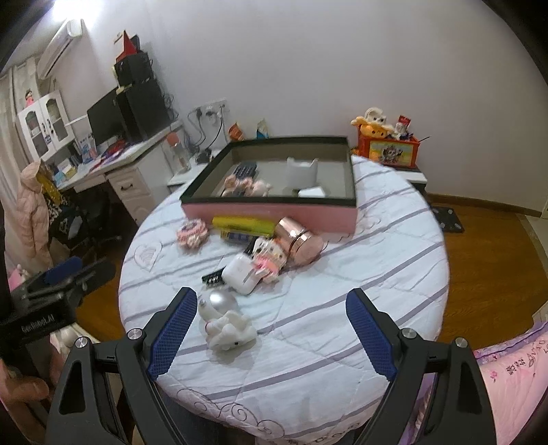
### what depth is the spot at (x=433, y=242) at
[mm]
Approximately 244 mm.

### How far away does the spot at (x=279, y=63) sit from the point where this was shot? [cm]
Approximately 89.1 cm.

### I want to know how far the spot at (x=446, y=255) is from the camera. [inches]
Approximately 9.1 in.

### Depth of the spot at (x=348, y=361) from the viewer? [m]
Approximately 0.170 m.

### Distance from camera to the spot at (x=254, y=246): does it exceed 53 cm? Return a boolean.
False

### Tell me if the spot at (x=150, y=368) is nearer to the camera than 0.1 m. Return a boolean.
True

